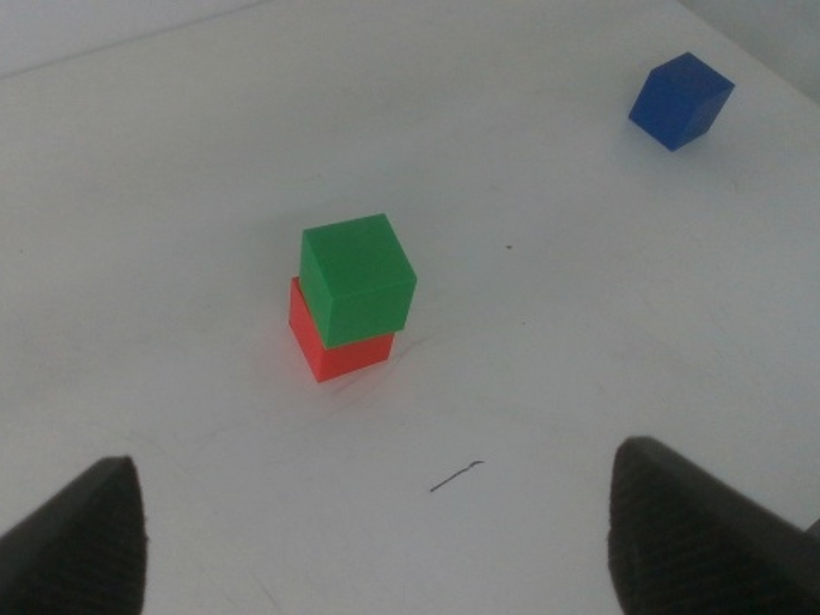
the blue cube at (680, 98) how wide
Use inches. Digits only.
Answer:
2.6
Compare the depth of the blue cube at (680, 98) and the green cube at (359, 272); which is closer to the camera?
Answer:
green cube
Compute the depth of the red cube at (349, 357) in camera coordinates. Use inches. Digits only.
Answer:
19.2
